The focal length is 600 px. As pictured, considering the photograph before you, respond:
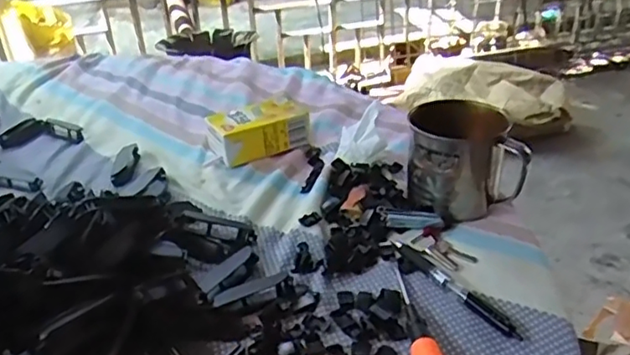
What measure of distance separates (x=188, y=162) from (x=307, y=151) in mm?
140

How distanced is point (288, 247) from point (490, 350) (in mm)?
192

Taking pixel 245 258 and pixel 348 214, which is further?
pixel 348 214

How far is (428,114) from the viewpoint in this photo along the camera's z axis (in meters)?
0.593

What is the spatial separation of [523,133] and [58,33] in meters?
1.931

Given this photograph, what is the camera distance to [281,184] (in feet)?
2.097

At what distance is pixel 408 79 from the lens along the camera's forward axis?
289.8 cm

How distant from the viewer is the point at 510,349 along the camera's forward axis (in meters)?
0.430

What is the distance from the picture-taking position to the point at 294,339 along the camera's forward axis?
0.442 metres

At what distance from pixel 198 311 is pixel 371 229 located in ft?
0.618

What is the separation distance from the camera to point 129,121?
79.1cm

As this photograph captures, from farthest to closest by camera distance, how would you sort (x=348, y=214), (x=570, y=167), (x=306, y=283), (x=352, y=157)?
(x=570, y=167)
(x=352, y=157)
(x=348, y=214)
(x=306, y=283)

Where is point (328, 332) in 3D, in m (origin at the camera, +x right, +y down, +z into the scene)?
(0.010, 0.116, 0.447)

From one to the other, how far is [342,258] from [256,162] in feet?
0.722

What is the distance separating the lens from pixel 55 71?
3.213 ft

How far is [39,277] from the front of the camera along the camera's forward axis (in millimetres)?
428

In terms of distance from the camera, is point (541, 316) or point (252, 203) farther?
point (252, 203)

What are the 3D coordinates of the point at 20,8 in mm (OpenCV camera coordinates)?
(-1197, -686, 2442)

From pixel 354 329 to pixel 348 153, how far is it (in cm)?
24.5

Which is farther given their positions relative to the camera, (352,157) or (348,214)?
(352,157)

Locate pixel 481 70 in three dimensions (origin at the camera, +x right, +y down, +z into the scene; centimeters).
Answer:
(73.4, -47.1, 265.2)

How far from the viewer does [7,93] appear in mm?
910

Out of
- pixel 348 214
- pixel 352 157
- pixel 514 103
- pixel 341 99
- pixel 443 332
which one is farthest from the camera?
pixel 514 103
